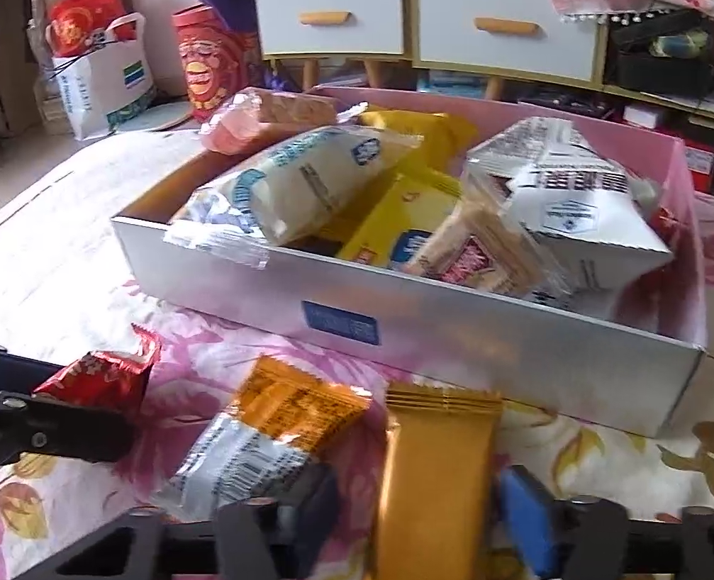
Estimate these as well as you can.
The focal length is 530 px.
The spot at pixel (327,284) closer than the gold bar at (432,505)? no
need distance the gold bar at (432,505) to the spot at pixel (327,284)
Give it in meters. Straight line: 0.093m.
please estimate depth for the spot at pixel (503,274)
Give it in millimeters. Around 163mm.
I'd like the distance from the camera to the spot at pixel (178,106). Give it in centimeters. That's 160.9cm.
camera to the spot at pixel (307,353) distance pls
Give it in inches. Somewhere near 8.3in.
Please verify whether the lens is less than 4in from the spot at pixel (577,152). no
